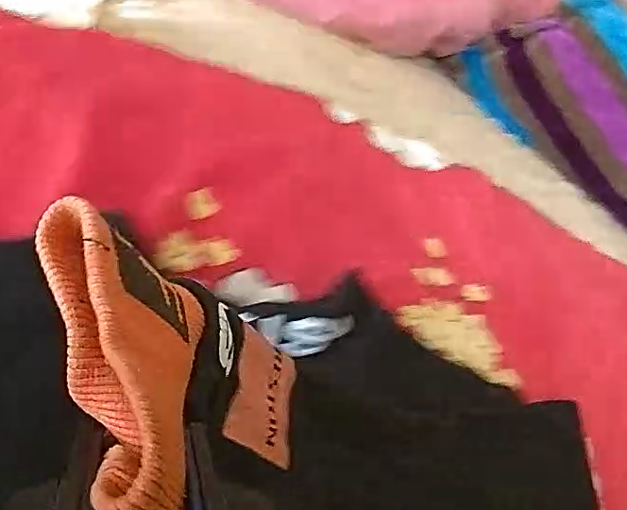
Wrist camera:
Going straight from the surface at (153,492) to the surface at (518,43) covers 80.8cm.
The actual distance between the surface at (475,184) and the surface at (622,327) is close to 20.8cm.
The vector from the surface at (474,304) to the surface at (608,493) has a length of 16.4cm.
